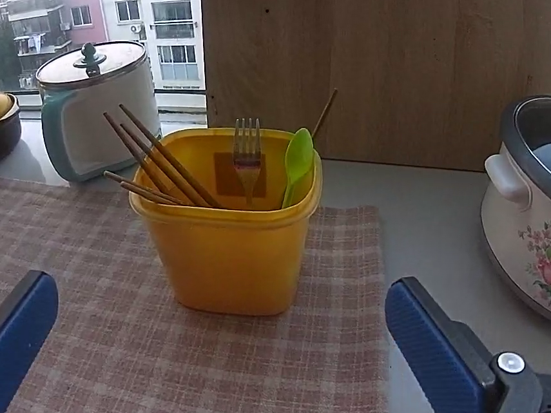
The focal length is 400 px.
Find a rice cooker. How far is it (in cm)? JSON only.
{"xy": [84, 85], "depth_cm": 48.6}
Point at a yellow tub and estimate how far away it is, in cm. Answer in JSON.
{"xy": [231, 259], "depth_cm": 29.9}
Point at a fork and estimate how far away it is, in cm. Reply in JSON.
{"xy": [245, 131], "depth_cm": 35.3}
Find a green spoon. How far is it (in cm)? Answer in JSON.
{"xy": [299, 157], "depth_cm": 32.6}
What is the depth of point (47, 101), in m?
0.477
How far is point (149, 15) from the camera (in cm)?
66.3
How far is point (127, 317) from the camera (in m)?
0.362
